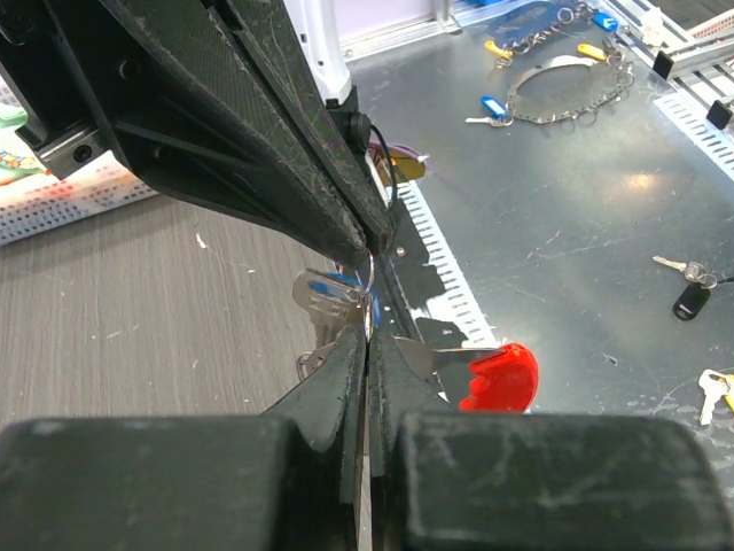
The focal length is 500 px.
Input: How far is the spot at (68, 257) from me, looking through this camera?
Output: 64.2 cm
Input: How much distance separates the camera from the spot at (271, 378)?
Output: 50.9 cm
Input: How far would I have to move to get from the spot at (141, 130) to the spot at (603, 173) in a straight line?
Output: 57.8 cm
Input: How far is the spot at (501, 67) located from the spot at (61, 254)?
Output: 66.4 cm
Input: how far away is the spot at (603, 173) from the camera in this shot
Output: 59.1 cm
